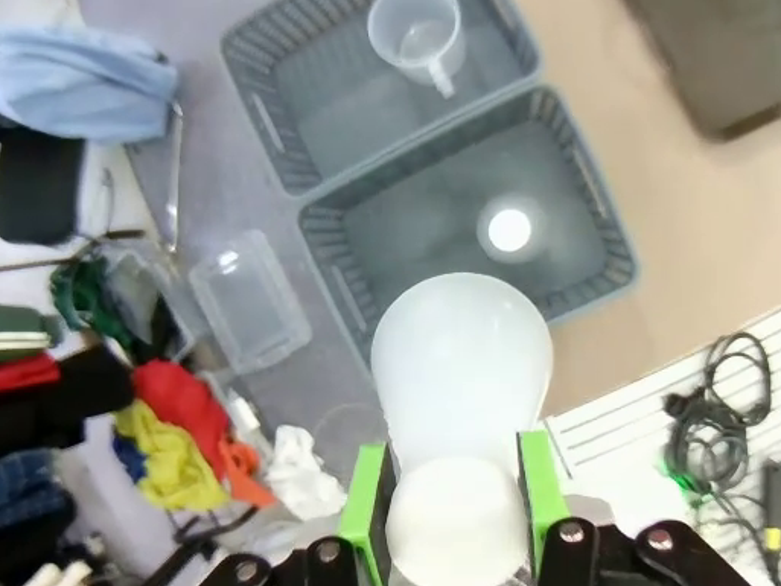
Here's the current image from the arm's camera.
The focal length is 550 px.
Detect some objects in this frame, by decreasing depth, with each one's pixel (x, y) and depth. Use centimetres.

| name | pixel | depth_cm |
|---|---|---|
| clear plastic container | [256, 317] | 170.5 |
| clear plastic container | [145, 270] | 160.4 |
| red cloth | [175, 396] | 158.2 |
| yellow cloth | [178, 477] | 155.3 |
| black cable | [707, 448] | 75.6 |
| gray plastic basket | [410, 219] | 66.8 |

